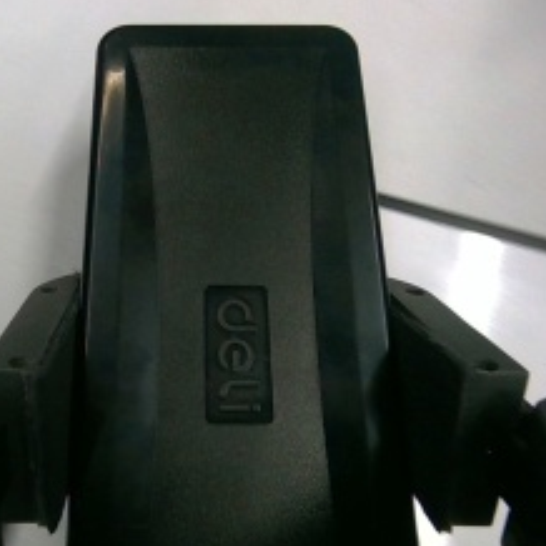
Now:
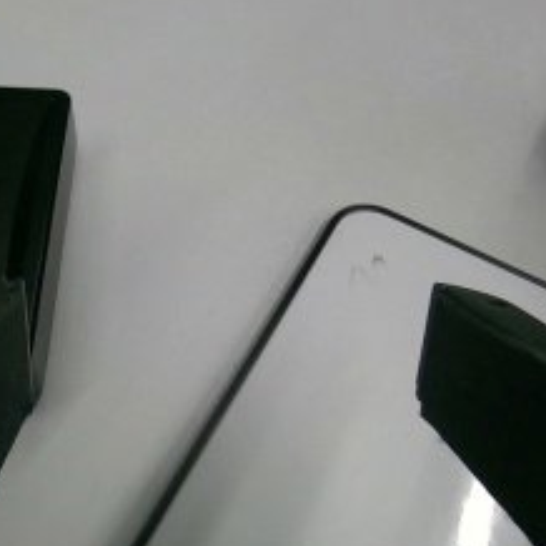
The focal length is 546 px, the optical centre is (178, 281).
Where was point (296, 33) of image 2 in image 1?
out of view
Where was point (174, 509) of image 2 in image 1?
out of view
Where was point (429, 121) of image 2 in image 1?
out of view
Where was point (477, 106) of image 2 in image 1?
out of view
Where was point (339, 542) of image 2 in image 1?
out of view
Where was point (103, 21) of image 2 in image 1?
out of view
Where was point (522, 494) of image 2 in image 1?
on the gripper
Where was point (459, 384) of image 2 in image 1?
on the gripper
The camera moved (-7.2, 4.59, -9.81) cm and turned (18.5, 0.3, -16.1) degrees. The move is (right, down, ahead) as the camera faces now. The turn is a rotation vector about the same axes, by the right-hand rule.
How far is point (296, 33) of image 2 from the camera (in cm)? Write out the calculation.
Same point in image 1: out of view, so can't triangulate
Depth: about 31.4 cm
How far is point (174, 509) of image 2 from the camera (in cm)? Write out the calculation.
Same point in image 1: out of view, so can't triangulate
Depth: about 15.3 cm
